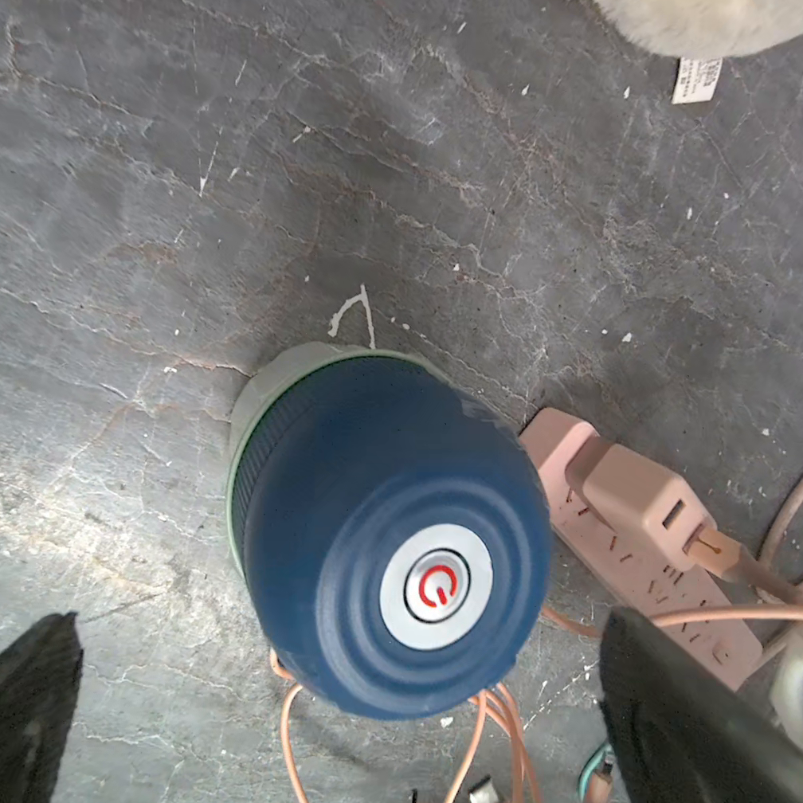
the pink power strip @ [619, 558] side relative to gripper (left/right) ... right
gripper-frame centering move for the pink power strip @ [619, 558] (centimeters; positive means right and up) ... (14.4, -12.6)
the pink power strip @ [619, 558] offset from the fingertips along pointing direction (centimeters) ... 13.6
